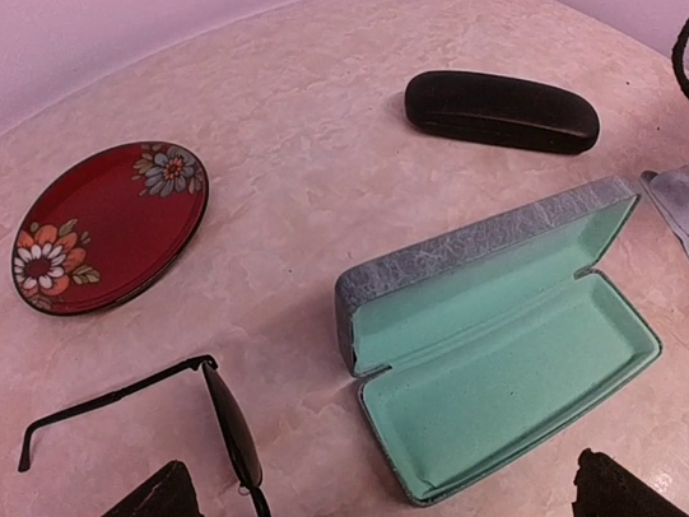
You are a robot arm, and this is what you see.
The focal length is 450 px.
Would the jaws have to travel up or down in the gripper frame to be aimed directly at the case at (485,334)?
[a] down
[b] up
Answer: a
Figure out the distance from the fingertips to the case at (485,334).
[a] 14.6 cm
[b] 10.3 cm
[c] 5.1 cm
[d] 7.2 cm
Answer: a
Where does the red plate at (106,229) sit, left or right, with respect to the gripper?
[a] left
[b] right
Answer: a
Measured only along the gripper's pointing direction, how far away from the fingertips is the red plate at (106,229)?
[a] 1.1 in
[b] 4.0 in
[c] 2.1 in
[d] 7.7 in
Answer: d
